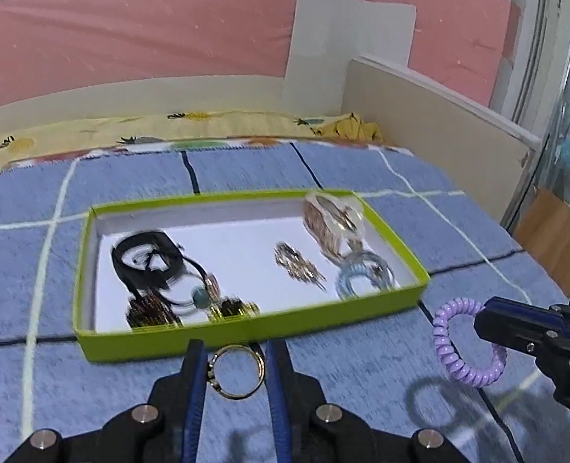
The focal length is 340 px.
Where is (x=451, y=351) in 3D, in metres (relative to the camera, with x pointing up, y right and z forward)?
(-0.057, 0.086, 0.149)

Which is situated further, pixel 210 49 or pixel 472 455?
pixel 210 49

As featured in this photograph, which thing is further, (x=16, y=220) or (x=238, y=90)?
(x=238, y=90)

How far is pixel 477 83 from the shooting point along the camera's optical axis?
90.6 cm

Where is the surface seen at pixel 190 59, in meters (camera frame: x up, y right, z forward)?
(0.710, -0.357, 1.208)

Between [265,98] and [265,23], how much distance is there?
0.347 meters

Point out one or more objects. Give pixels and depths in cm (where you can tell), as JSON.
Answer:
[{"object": "gold ring", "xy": [236, 372]}, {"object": "green tray", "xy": [251, 329], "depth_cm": 21.6}]

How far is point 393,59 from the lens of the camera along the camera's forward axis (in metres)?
1.235

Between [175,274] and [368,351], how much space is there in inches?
6.46

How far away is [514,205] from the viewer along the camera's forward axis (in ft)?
2.697

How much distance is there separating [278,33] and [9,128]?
1.211 meters

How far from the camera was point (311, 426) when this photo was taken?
0.240ft

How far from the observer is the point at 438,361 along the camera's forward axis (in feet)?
0.796

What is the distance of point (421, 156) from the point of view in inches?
45.03

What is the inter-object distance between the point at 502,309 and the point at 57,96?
148.6 centimetres

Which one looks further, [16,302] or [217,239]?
[217,239]

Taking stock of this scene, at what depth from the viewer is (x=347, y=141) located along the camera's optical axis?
0.607 metres

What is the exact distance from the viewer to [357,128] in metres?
1.284
